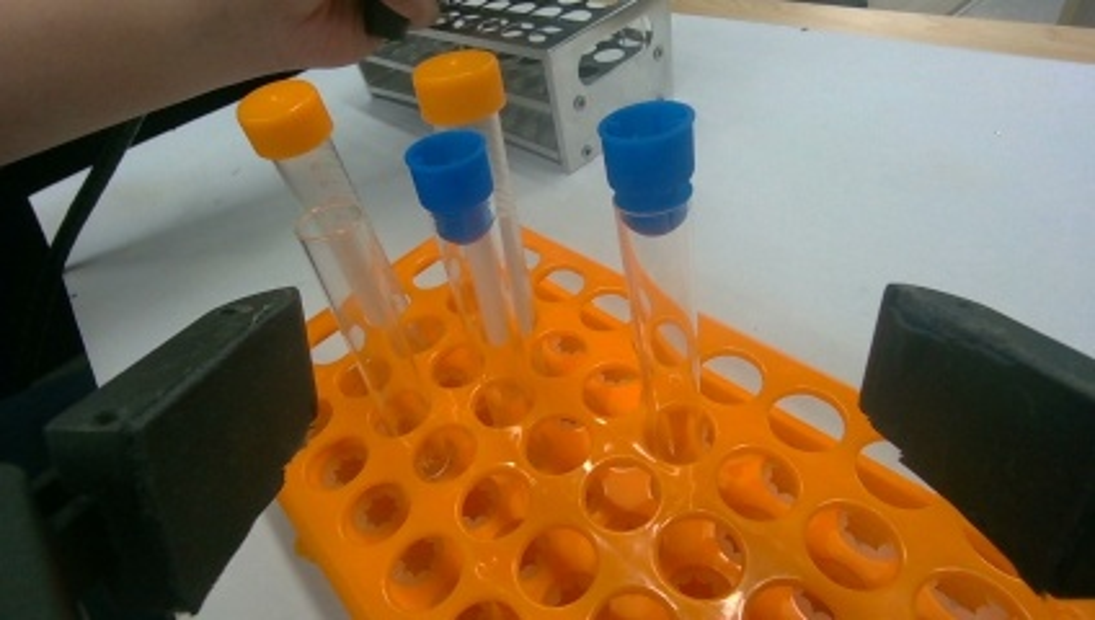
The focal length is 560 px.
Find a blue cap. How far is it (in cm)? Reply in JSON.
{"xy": [445, 156], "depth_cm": 11.4}
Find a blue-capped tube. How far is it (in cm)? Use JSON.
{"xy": [644, 130], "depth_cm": 9.9}
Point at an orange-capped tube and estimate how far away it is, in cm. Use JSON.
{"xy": [458, 78], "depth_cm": 12.7}
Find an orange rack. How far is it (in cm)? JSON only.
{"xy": [497, 510], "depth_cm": 15.0}
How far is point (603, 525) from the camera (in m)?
0.134
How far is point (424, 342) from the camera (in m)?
0.193
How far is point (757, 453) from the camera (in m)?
0.137
